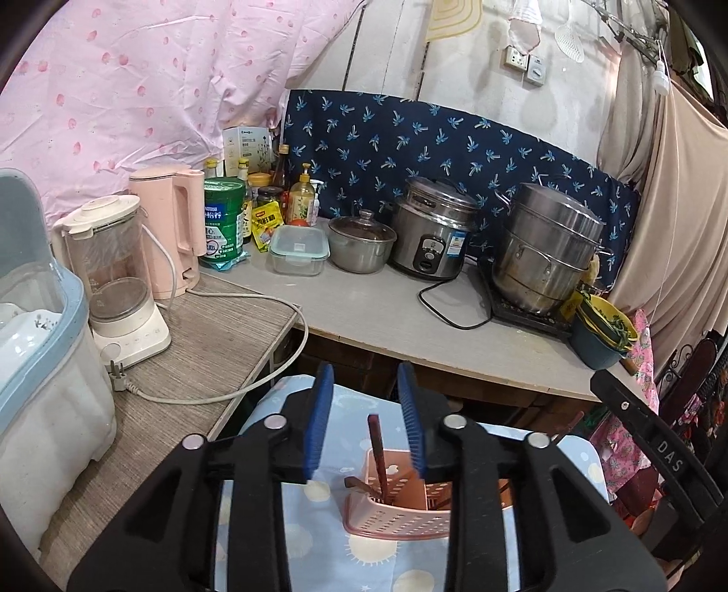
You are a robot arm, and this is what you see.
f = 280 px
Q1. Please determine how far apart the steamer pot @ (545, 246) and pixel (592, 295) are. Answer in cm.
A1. 32.6

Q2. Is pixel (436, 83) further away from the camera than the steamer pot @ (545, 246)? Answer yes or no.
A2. Yes.

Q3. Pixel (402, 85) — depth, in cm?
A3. 83.8

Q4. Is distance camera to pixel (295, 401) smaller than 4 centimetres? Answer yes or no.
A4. No.

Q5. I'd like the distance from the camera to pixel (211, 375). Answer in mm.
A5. 350

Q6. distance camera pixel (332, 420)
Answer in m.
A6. 0.410

